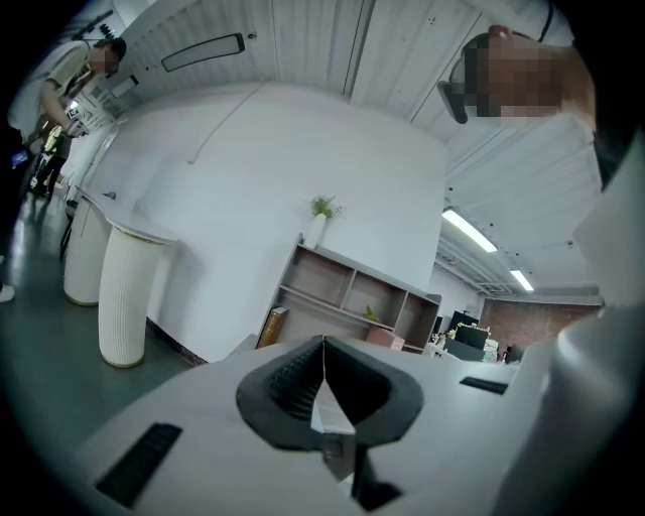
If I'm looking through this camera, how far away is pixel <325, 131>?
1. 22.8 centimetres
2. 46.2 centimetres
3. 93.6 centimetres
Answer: 3
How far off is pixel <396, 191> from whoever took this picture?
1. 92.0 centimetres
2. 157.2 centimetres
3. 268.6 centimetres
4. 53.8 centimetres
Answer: 1
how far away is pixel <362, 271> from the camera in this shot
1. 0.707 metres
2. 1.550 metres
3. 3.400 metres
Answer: 1
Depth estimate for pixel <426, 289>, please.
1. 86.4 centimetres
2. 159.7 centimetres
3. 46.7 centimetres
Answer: 1
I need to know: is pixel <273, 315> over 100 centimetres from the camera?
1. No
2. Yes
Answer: 1
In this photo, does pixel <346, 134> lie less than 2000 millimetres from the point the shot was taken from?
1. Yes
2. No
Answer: 1
